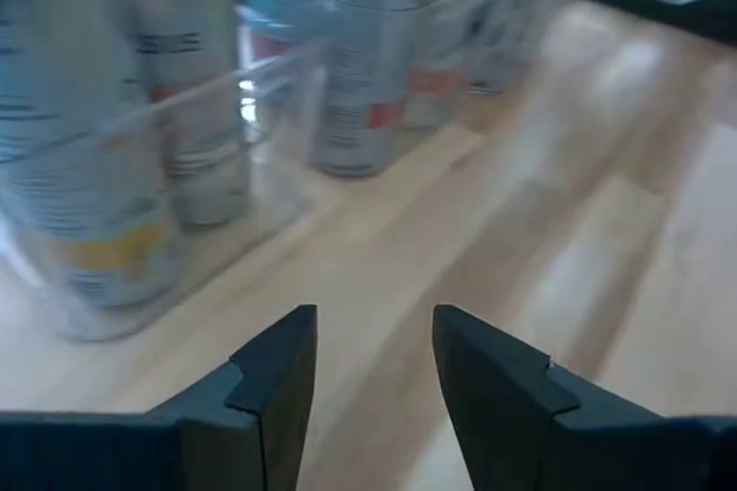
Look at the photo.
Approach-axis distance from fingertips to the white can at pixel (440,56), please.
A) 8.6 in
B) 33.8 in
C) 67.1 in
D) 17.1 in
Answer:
A)
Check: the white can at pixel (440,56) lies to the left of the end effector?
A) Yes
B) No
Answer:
B)
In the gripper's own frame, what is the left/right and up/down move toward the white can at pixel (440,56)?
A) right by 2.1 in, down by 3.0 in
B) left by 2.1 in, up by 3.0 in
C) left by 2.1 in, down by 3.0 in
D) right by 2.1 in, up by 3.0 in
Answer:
D)
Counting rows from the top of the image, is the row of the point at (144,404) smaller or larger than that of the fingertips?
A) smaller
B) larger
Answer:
B)
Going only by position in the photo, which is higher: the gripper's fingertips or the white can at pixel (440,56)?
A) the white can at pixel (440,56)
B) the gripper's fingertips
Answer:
A)
